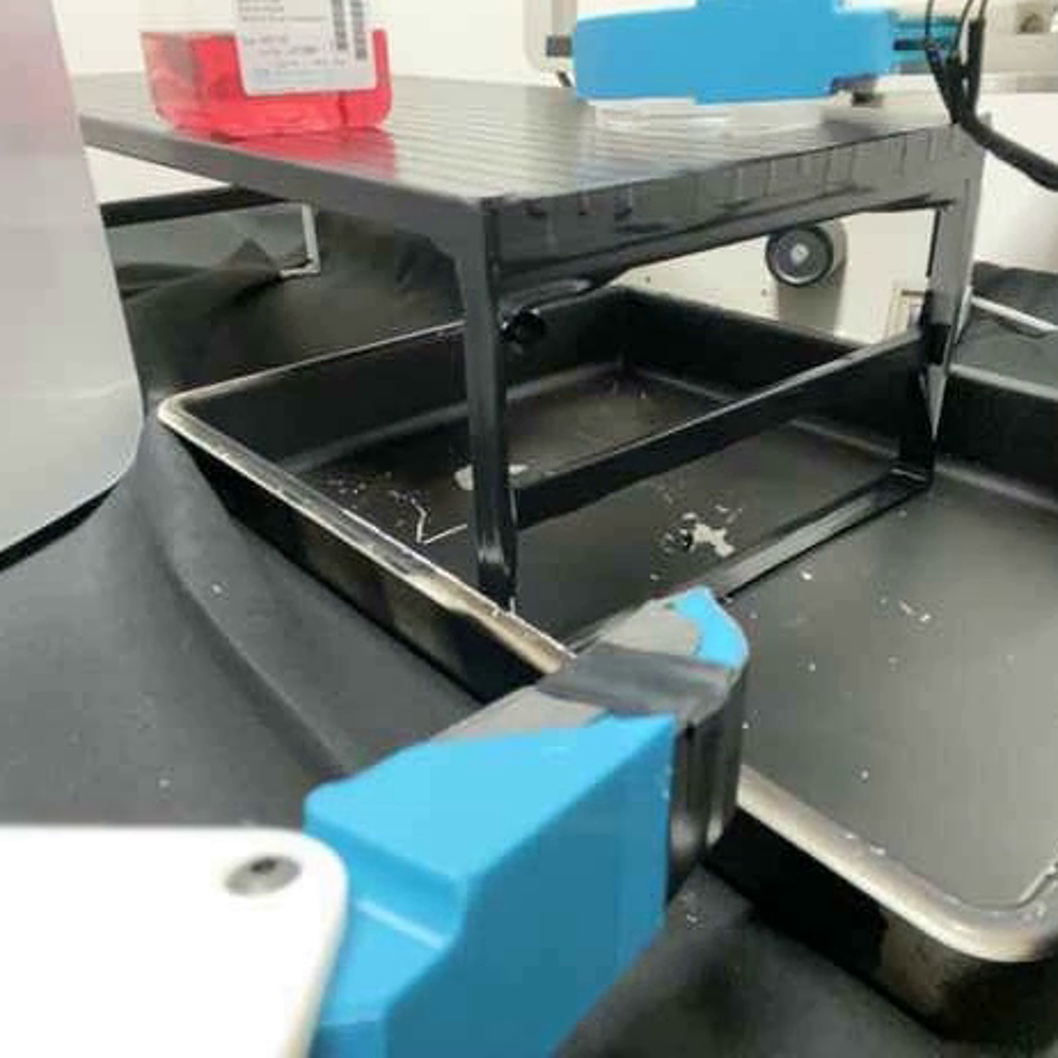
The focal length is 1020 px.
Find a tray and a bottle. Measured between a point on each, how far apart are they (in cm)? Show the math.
Tray: at (997, 678), depth ≈ 32.5 cm
Bottle: at (259, 44), depth ≈ 34.6 cm
Difference across the image ≈ 31.7 cm
Depth difference = 34.6 - 32.5 = 2.1 cm
Distance = √(difference across the image² + depth difference²) = √(31.7² + 2.1²) = 31.8 cm
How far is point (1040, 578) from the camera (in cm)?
37.6
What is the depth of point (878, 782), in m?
0.28
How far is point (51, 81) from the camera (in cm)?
37.3
